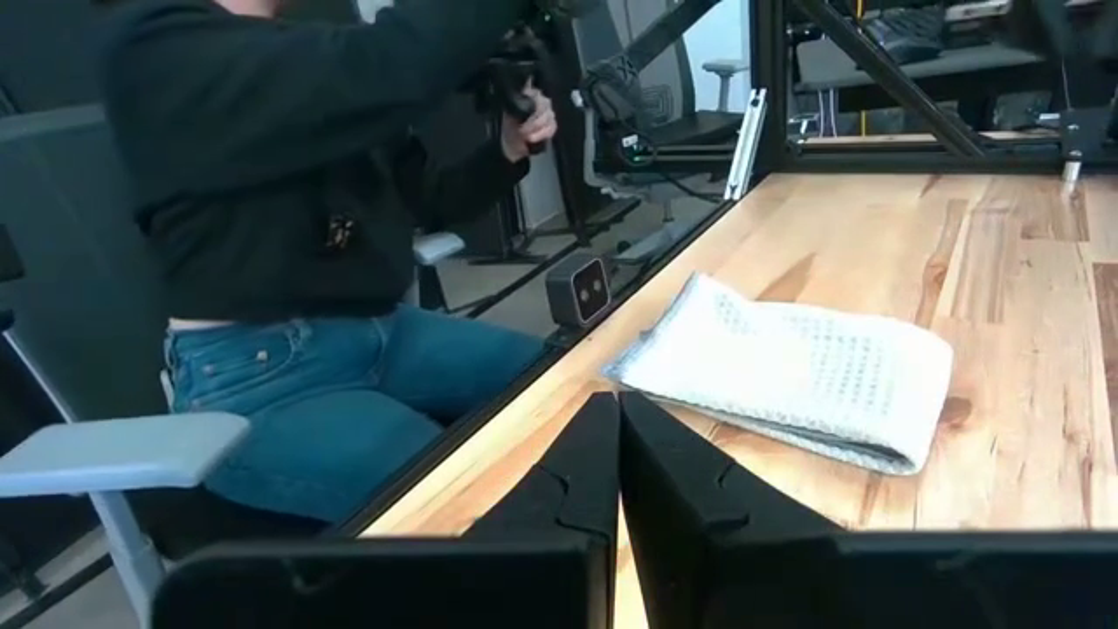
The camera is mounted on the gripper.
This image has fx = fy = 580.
Length of the towel (longest side)?
Options: 168mm | 80mm
168mm
Checking: how far is the towel from my camera right now?
Options: 339mm | 731mm | 157mm | 73mm
339mm
